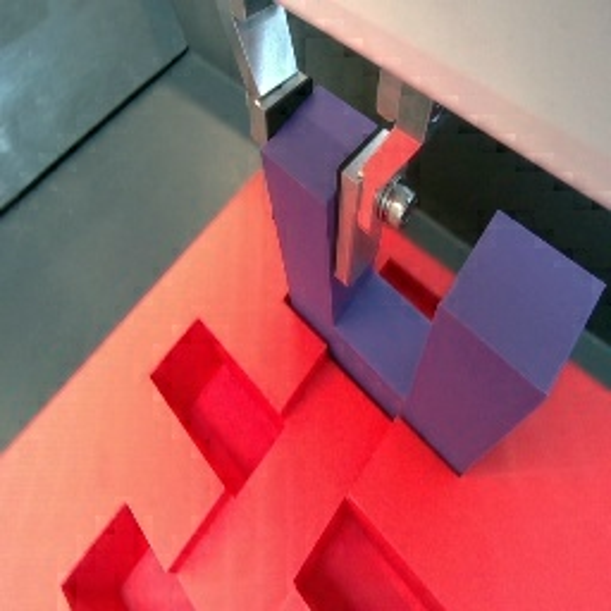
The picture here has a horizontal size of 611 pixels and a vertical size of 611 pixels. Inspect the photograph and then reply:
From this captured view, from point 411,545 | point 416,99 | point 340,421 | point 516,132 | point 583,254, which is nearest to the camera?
point 516,132

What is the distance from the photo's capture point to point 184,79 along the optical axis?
0.376 m

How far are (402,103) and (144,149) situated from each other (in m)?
0.301

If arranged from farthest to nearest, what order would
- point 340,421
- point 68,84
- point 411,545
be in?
point 68,84, point 340,421, point 411,545

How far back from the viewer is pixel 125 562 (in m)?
0.184

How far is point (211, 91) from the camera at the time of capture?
0.363 metres

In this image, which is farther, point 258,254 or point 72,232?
point 72,232

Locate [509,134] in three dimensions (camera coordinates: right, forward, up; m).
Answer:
(0.038, 0.066, 0.023)

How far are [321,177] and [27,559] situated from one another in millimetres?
173

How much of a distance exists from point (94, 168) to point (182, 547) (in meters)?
0.289

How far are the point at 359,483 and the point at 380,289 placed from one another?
0.228 ft

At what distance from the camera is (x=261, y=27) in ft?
0.395

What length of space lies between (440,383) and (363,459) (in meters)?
0.056

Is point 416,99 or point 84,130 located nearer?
point 416,99

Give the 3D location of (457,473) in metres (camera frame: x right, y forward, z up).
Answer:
(0.064, 0.151, -0.051)

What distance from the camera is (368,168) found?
4.32 inches

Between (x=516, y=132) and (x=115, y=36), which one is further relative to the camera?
(x=115, y=36)

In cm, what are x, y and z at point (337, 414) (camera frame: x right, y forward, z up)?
(1.9, 17.7, -3.9)

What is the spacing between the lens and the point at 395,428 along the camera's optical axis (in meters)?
0.162

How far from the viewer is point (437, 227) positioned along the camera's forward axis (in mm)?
265

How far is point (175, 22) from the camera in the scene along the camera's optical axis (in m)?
0.389

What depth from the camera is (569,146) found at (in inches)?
2.37
